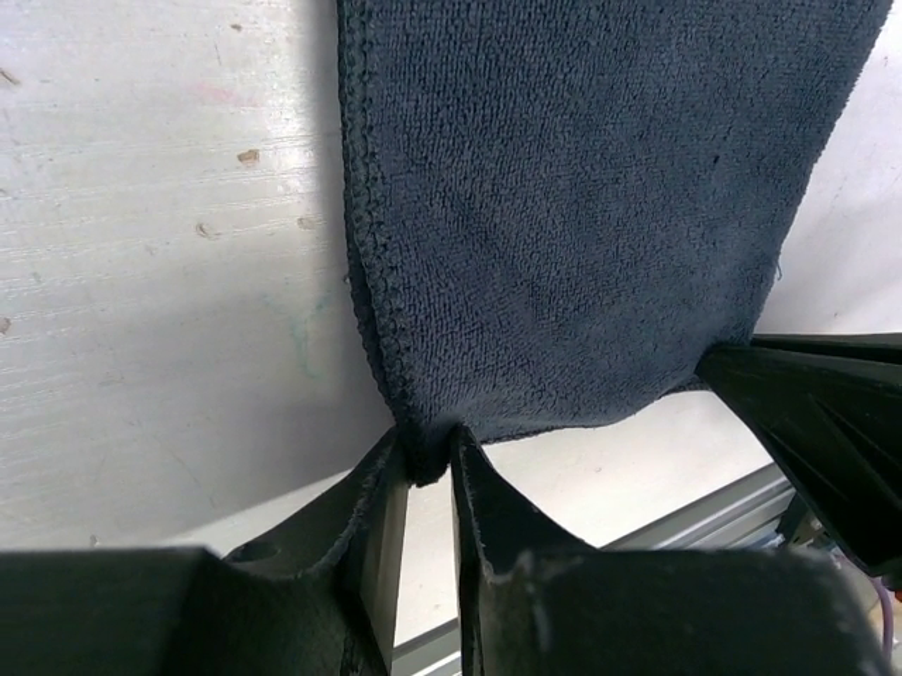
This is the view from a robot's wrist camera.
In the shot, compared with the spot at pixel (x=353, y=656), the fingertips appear higher.
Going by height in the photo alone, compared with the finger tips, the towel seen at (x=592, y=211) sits higher.
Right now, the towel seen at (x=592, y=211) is 7.1 cm from the gripper tips.
